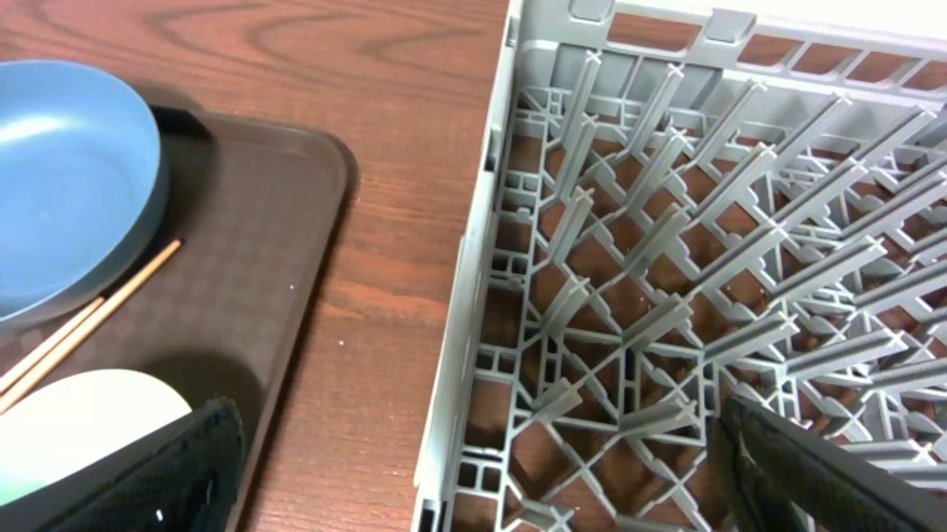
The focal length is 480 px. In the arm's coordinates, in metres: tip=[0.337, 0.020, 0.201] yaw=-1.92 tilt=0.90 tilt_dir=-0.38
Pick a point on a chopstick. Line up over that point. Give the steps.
Chopstick: pixel (74, 337)
Going straight down, the gripper lands at: (458, 477)
Gap right in the picture ≈ -0.244 m
Gap up in the picture ≈ 0.079 m
Picture right, in the arm's axes = (cos(yaw), sin(yaw)) = (cos(-1.92), sin(-1.92)) = (-0.342, -0.940)
Picture up, in the arm's axes = (-sin(yaw), cos(yaw)) = (0.940, -0.342)
Move = gap right × picture right + gap up × picture up = -0.244 × (-0.342, -0.940) + 0.079 × (0.940, -0.342) = (0.158, 0.202) m
Goal = tip + move = (0.337, 0.020) + (0.158, 0.202) = (0.495, 0.222) m
Distance to move = √(0.158² + 0.202²) = 0.256 m
Lined up already (within 0.02 m)? 0.256 ≥ 0.02, so no
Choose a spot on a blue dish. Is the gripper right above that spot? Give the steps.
Blue dish: pixel (83, 179)
Going straight down, the gripper lands at: (458, 477)
Gap right in the picture ≈ -0.280 m
Gap up in the picture ≈ 0.199 m
Picture right, in the arm's axes = (cos(yaw), sin(yaw)) = (cos(-1.92), sin(-1.92)) = (-0.342, -0.940)
Picture up, in the arm's axes = (-sin(yaw), cos(yaw)) = (0.940, -0.342)
Move = gap right × picture right + gap up × picture up = -0.280 × (-0.342, -0.940) + 0.199 × (0.940, -0.342) = (0.283, 0.195) m
Goal = tip + move = (0.337, 0.020) + (0.283, 0.195) = (0.620, 0.215) m
Distance to move = √(0.283² + 0.195²) = 0.344 m
Lined up (within 0.02 m)? 0.344 ≥ 0.02, so no
